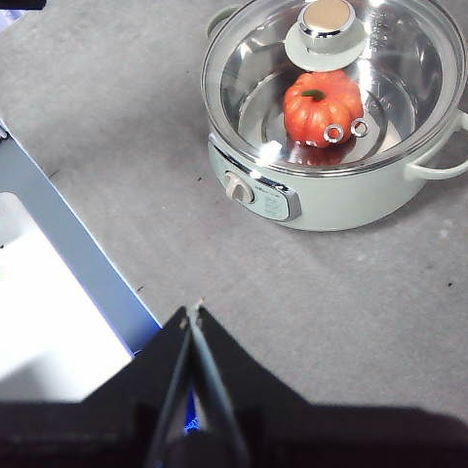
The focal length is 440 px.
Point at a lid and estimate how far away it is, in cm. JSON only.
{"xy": [262, 58], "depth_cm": 50.5}
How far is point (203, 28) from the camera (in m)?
0.671
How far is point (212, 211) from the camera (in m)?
0.540
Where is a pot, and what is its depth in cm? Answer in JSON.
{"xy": [331, 201], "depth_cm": 40.7}
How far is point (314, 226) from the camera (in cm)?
45.7
